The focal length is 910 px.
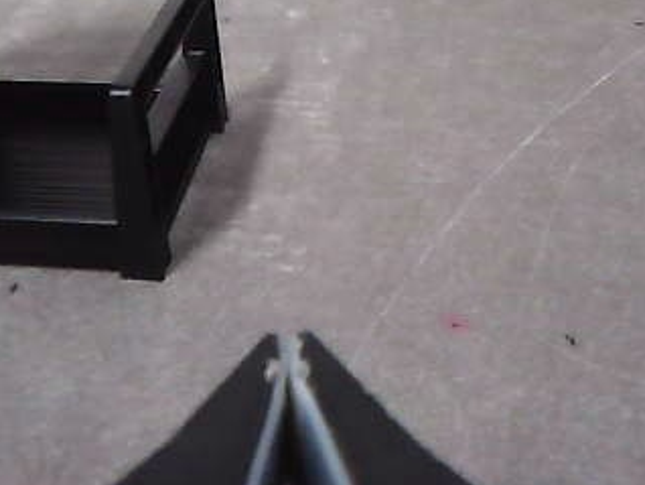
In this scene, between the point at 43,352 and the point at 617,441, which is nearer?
the point at 617,441

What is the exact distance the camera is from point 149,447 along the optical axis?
10.74 inches

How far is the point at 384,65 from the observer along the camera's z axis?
1.507 ft

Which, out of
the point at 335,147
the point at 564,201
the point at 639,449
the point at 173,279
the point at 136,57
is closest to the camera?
the point at 639,449

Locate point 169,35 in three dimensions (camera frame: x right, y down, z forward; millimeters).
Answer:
(-56, -75, 326)

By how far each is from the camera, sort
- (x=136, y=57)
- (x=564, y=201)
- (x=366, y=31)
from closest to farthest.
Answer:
(x=136, y=57)
(x=564, y=201)
(x=366, y=31)

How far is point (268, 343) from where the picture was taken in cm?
12.4

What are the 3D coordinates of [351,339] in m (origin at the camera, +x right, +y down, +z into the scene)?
(0.010, 0.032, 0.306)

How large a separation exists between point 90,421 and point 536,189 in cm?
19.4

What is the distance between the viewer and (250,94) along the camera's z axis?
1.449ft

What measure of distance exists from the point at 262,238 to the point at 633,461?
15.3 centimetres

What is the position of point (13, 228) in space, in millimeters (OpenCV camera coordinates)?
(-114, -5, 333)

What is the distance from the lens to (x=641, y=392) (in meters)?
0.285

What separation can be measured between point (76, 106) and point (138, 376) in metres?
0.168

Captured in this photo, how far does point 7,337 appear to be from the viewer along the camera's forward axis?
1.022 feet

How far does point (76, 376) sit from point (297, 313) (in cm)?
7.6

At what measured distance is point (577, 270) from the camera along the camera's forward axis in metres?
0.329

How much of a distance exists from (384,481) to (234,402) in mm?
23

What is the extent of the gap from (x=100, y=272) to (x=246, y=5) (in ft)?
0.805

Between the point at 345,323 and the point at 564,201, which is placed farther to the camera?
the point at 564,201

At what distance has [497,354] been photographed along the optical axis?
0.299 meters

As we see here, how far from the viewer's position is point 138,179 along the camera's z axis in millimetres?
308

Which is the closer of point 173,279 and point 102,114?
point 173,279
